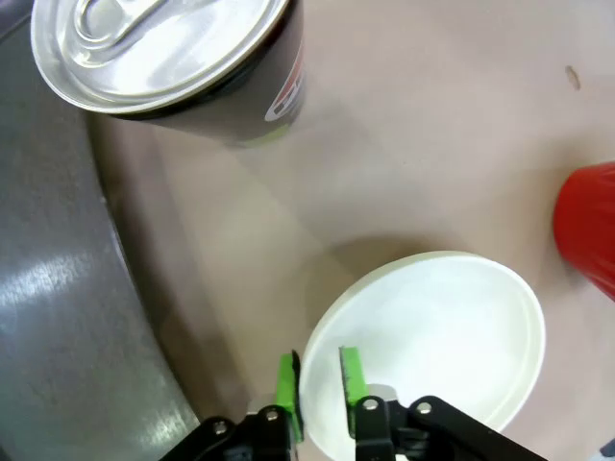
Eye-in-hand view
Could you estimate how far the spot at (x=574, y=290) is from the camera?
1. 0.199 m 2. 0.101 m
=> 1
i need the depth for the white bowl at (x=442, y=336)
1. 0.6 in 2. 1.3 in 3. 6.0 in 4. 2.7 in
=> 3
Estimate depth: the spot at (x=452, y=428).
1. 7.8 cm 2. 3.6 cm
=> 1
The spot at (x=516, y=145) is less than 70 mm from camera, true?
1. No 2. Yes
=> 1
